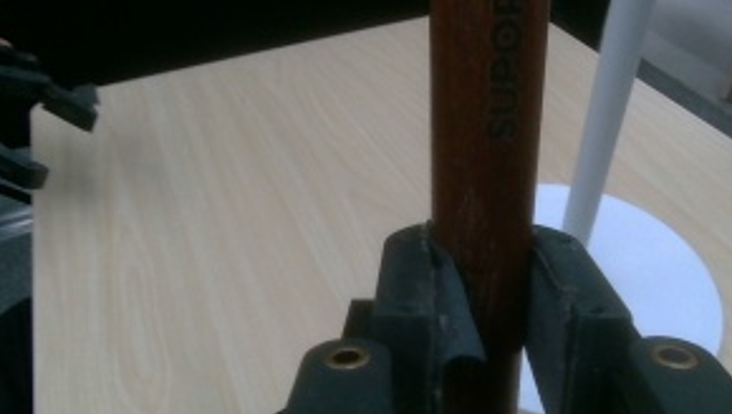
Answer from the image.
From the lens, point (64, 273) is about 42.6 cm away.
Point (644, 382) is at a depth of 6.1 cm.
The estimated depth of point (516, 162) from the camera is 8.2 cm.
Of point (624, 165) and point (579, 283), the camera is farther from point (624, 165).
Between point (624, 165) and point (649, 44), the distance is 187.2 cm.
